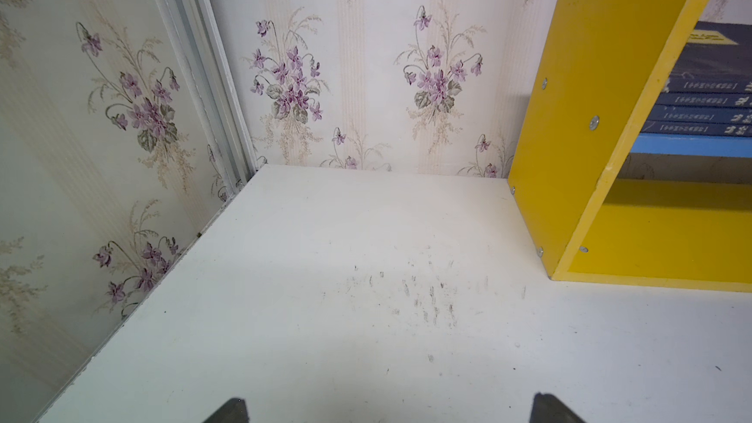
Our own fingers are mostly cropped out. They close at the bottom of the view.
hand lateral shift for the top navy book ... Right by 25.4cm
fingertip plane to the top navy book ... 18.4cm
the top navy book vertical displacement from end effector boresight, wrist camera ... Up by 10.8cm
